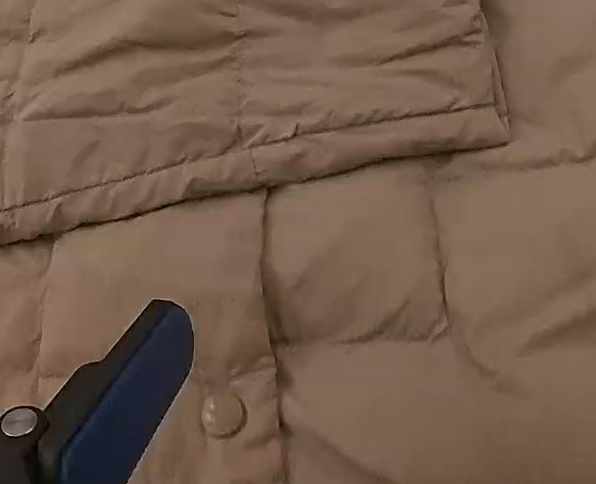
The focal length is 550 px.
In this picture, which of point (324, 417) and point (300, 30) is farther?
point (300, 30)

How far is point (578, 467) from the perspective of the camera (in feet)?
0.462

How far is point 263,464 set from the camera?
160 millimetres

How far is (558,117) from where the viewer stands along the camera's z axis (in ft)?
0.563

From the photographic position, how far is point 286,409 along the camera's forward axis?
16.5 centimetres

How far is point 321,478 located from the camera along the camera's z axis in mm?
156

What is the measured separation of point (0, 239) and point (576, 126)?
220 millimetres

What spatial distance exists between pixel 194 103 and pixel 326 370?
0.329 feet

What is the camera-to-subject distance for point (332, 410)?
163 millimetres

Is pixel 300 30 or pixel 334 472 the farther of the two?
pixel 300 30

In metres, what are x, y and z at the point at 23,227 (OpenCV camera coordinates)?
(-0.106, -0.001, 0.192)

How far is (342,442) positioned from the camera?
158 millimetres

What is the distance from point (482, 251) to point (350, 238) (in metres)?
0.043

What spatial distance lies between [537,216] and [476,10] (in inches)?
3.16

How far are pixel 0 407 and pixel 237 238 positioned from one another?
0.367 ft

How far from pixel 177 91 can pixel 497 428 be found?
15.4cm

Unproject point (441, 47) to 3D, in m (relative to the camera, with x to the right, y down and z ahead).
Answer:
(0.050, -0.069, 0.182)

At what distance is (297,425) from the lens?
163mm

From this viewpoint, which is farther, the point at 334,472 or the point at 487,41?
the point at 487,41

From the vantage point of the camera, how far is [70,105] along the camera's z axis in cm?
19.1

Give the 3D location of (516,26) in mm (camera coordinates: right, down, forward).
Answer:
(81, -81, 184)
